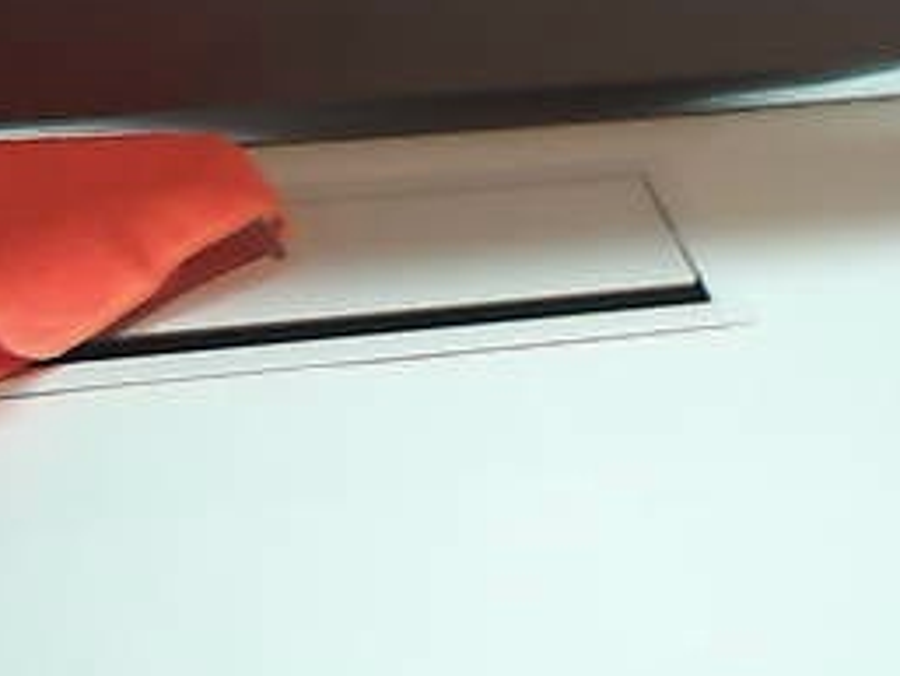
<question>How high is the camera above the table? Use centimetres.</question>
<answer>It's 30.5 centimeters up.</answer>
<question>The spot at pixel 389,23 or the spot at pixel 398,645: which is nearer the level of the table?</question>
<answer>It's the spot at pixel 398,645.</answer>
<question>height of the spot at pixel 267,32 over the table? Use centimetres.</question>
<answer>It's 5.5 centimeters up.</answer>
